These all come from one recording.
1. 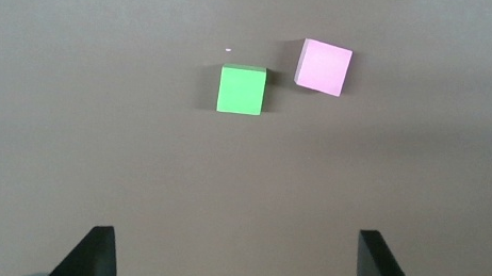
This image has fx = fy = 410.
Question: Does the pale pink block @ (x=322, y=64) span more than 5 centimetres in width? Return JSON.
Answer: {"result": true}

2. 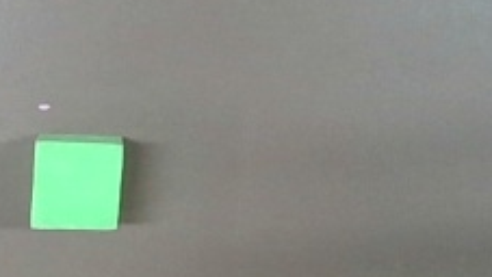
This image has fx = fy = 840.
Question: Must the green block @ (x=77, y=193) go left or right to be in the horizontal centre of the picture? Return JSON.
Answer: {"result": "right"}

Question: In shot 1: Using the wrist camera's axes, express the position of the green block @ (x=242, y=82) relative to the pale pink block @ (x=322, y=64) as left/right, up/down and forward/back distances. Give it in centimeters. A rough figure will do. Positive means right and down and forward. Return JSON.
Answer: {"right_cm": -11, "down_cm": 2, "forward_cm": 1}

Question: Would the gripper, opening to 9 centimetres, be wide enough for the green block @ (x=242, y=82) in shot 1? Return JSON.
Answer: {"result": true}

